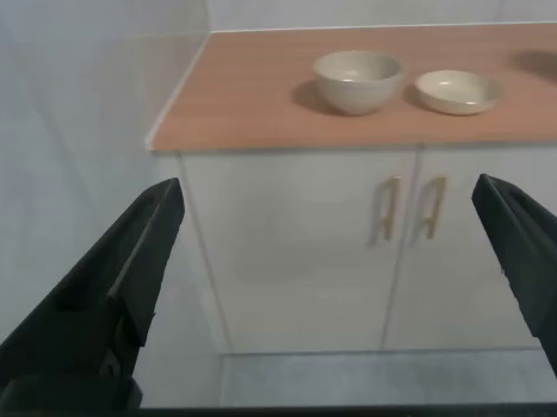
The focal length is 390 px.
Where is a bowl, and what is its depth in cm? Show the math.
Position in the image: (357, 89)
Opposite edges: (317, 83), (398, 83)
Span in the image = 398 − 317 = 81 px
Actual span ≈ 12.3 cm
Depth = focal length × actual span / span in the image = 390 × 12.3 / 81 = 59.2 cm
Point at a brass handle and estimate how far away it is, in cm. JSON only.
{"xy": [441, 180], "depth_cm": 64.5}
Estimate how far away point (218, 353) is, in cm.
102.1
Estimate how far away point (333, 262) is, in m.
0.784
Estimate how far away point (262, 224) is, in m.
0.699
